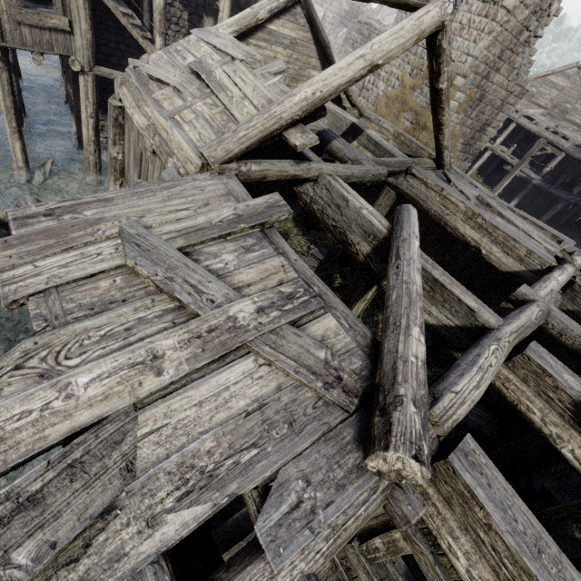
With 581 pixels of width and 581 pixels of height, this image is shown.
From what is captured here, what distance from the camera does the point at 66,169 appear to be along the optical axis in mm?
12703

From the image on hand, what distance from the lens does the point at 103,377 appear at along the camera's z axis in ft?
7.89

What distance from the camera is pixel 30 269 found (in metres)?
3.02

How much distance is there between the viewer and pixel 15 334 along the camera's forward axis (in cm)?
759

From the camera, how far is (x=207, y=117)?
554 cm

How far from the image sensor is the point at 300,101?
4.88 meters

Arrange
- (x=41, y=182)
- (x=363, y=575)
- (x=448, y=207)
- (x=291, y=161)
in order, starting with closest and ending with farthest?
1. (x=363, y=575)
2. (x=291, y=161)
3. (x=448, y=207)
4. (x=41, y=182)

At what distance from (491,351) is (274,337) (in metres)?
2.80

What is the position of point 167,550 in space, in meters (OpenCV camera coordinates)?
(-0.85, 1.79, 2.00)

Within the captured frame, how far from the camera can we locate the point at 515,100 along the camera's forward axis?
53.1 feet

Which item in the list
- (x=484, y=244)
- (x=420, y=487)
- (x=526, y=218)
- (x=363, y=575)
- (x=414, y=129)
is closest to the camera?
(x=420, y=487)

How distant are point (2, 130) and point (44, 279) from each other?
16.6m

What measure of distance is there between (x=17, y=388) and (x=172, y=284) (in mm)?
1446

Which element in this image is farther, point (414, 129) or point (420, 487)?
point (414, 129)

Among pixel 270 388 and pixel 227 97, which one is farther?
pixel 227 97

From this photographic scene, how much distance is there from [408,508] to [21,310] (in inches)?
402

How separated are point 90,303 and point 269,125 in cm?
382

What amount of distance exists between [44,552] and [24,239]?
304 cm

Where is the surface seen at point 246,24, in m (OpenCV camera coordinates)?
(-1.16, -6.97, 7.63)

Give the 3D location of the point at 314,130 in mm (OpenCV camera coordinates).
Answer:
(669, -4456, 8078)

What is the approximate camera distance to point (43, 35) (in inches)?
359

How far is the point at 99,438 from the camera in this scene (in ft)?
6.97

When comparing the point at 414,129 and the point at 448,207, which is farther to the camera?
the point at 414,129
